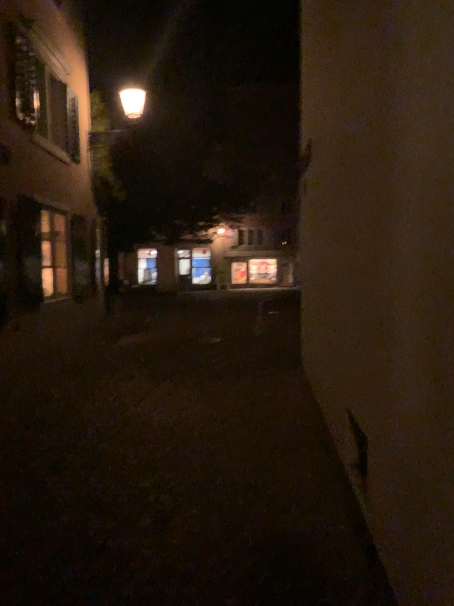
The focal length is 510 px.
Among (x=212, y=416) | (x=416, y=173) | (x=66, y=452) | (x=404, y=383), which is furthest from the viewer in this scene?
(x=212, y=416)

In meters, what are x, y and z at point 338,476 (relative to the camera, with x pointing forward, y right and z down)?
(3.29, 0.73, 1.16)

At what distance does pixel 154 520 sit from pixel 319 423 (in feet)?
5.63

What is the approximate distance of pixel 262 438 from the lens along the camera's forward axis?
4199 mm

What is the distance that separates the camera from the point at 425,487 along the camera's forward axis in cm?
160

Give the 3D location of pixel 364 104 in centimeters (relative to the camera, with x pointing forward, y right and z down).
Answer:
(229, 62, -86)

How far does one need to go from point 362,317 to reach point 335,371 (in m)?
0.79

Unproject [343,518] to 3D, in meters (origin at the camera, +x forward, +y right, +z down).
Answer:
(2.89, 0.67, 1.26)

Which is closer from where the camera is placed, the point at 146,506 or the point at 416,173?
the point at 416,173

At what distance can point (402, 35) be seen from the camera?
5.69ft

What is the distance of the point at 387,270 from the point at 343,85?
1.31 meters

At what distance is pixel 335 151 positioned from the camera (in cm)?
302

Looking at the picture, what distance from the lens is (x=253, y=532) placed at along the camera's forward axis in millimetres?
2809

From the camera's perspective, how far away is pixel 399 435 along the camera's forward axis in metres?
1.82

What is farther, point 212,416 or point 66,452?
point 212,416

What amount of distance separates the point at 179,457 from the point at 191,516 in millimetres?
879

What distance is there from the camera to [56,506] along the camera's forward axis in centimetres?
320

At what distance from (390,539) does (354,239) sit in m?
1.38

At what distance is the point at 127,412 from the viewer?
16.4 feet

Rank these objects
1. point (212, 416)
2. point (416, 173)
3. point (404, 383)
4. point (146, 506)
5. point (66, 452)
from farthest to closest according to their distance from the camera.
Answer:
1. point (212, 416)
2. point (66, 452)
3. point (146, 506)
4. point (404, 383)
5. point (416, 173)

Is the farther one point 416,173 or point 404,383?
point 404,383

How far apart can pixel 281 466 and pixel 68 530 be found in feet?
4.88

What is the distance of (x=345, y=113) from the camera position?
272 centimetres
